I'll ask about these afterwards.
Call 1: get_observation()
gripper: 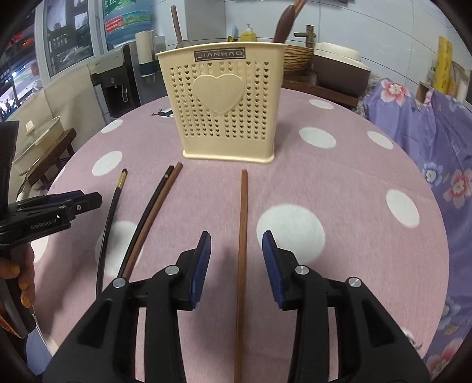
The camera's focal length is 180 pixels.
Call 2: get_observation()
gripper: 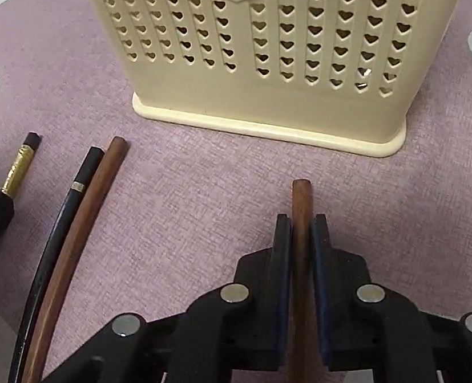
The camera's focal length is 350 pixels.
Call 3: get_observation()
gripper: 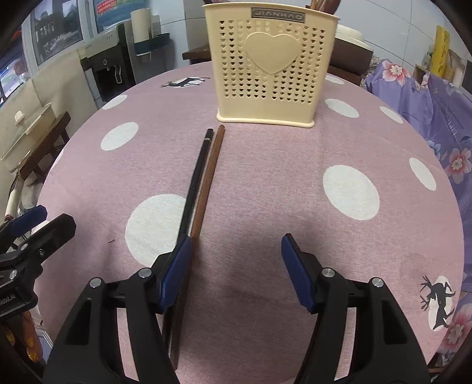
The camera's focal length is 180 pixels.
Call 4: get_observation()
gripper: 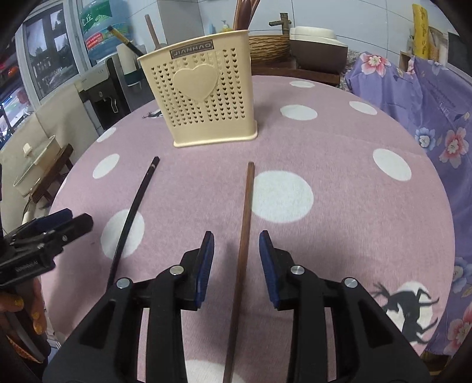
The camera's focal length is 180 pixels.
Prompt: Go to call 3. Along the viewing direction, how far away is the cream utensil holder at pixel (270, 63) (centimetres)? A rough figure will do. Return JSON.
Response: {"answer_cm": 16}

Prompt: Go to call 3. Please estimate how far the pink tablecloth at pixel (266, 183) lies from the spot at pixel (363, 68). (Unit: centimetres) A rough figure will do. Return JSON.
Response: {"answer_cm": 71}

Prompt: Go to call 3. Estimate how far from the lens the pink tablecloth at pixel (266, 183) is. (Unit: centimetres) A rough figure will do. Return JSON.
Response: {"answer_cm": 17}

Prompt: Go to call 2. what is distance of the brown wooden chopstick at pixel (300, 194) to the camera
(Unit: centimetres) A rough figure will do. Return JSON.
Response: {"answer_cm": 14}

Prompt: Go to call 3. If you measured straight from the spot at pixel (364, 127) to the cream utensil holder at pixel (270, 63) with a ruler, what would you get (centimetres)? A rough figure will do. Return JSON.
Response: {"answer_cm": 20}

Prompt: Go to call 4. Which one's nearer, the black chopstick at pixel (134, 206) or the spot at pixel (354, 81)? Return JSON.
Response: {"answer": "black chopstick at pixel (134, 206)"}

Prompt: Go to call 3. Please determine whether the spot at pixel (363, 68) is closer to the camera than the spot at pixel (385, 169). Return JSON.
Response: {"answer": false}

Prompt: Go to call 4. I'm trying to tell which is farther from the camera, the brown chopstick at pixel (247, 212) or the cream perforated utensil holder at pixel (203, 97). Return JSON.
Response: {"answer": "cream perforated utensil holder"}

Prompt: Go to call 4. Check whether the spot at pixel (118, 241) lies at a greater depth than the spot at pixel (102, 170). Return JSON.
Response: {"answer": false}

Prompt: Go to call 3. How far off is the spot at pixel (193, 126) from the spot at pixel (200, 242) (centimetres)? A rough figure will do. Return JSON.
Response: {"answer_cm": 16}

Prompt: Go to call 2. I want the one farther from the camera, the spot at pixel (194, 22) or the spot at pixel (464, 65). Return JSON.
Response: {"answer": "spot at pixel (464, 65)"}

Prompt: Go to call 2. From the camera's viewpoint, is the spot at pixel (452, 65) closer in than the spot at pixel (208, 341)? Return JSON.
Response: {"answer": false}

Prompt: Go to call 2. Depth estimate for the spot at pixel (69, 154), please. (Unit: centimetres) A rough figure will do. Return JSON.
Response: {"answer_cm": 17}

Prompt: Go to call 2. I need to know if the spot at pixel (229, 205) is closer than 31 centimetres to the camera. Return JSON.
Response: {"answer": true}

